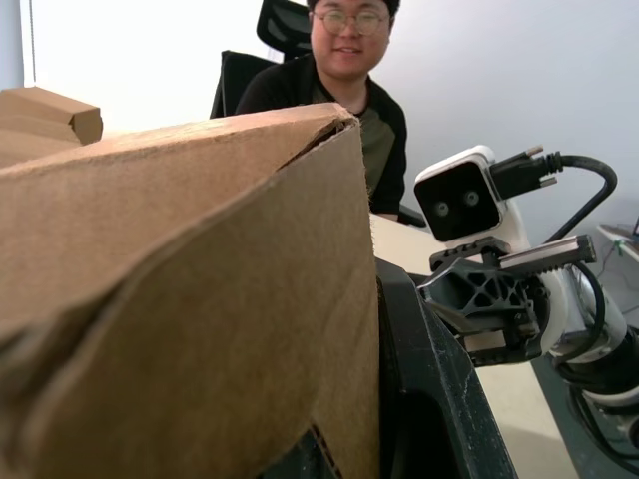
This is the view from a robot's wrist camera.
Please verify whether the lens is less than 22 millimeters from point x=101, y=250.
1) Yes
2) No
2)

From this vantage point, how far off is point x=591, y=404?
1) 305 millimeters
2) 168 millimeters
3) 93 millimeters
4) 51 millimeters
1)

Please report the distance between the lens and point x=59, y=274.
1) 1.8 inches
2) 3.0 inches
1)

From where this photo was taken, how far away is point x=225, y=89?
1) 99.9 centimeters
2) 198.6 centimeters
1)

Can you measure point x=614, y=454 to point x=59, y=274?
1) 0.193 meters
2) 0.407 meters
2)

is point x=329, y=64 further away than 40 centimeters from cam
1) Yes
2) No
1)

